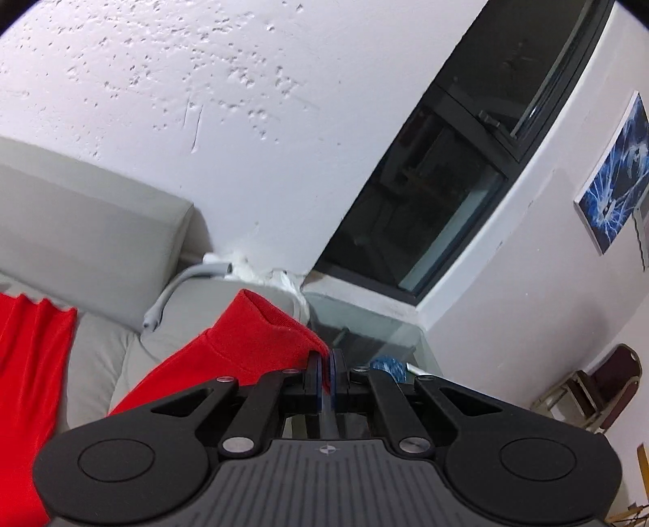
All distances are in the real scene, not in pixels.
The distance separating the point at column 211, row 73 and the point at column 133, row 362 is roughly 591 millimeters.
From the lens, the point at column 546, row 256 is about 956 millimeters away.
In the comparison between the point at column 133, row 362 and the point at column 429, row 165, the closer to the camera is the point at column 133, row 362.
